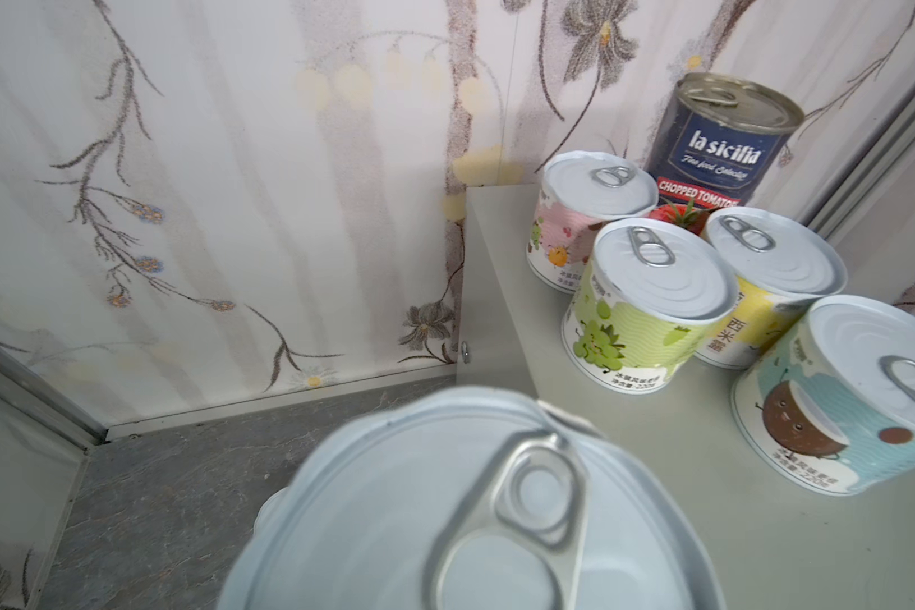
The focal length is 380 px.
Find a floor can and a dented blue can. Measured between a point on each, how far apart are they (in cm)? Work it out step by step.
Floor can: at (658, 288), depth ≈ 18.9 cm
Dented blue can: at (729, 122), depth ≈ 20.8 cm
Gap across the image ≈ 10.1 cm
Depth gap = 20.8 - 18.9 = 1.9 cm
Straight-line distance = sqrt(gap across the image^2 + depth gap^2) = sqrt(10.1^2 + 1.9^2) = 10.3 cm
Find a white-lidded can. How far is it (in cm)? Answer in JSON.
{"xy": [594, 186], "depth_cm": 24.2}
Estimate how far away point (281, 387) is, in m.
0.610
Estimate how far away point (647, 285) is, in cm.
18.9
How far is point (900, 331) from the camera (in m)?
0.182
